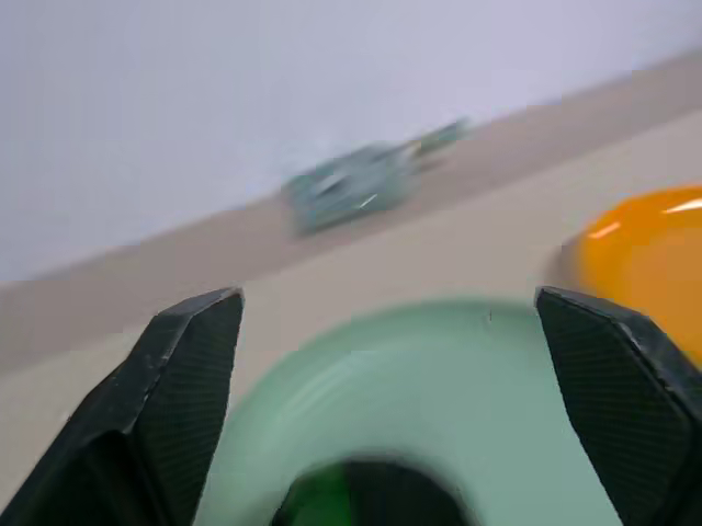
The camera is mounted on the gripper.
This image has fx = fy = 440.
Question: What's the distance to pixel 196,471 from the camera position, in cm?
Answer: Maybe 7 cm.

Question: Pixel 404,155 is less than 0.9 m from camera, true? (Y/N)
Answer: Y

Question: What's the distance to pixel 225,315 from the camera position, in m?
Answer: Somewhere near 0.09 m.

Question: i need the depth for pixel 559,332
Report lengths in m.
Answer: I'd say 0.09 m.

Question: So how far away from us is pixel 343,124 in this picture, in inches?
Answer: It's about 19 in away.

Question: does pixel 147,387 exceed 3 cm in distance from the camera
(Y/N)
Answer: Y

